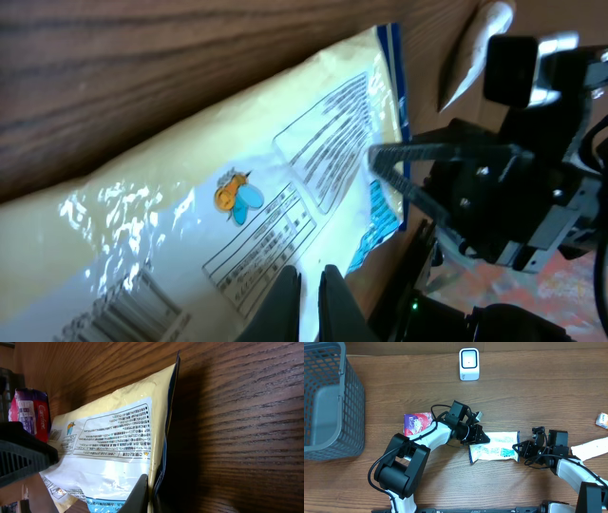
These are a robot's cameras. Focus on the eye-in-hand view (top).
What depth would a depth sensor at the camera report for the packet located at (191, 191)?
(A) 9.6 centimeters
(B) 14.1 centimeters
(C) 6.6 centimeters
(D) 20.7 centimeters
(A) 9.6 centimeters
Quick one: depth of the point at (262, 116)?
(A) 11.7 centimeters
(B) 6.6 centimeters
(A) 11.7 centimeters
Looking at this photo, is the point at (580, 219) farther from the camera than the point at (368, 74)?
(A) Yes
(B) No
(A) Yes
